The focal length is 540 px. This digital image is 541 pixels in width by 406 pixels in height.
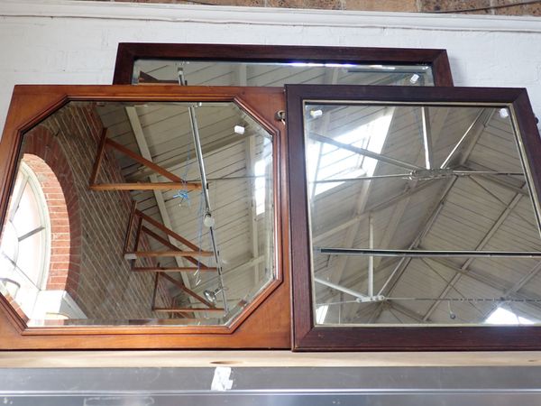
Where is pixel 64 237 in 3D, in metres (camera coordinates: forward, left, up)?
(1.98, 0.76, -0.13)

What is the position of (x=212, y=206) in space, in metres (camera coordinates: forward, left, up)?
(2.13, 0.23, -0.01)

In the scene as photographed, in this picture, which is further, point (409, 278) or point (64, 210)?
point (64, 210)

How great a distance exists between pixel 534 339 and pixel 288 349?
2.05 ft

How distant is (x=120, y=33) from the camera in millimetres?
1951

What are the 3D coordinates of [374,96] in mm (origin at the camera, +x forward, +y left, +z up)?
(1687, -328, 336)

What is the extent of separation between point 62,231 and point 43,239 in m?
0.11

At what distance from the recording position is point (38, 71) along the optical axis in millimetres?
1849

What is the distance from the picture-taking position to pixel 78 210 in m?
2.09

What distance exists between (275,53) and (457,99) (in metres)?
0.65

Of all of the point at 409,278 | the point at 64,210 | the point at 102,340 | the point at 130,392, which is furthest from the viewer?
the point at 64,210

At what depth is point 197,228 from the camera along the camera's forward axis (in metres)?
2.17

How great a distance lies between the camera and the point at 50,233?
192 centimetres

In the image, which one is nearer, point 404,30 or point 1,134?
point 1,134

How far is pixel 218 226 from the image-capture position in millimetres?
2146

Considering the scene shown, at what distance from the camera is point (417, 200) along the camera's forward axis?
184 centimetres

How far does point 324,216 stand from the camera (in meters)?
1.58

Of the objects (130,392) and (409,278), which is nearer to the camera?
(130,392)

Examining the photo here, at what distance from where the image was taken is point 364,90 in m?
1.69

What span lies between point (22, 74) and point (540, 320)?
1.80 metres

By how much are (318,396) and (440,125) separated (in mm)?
1138

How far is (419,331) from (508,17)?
136 cm

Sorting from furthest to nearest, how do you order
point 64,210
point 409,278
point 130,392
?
1. point 64,210
2. point 409,278
3. point 130,392
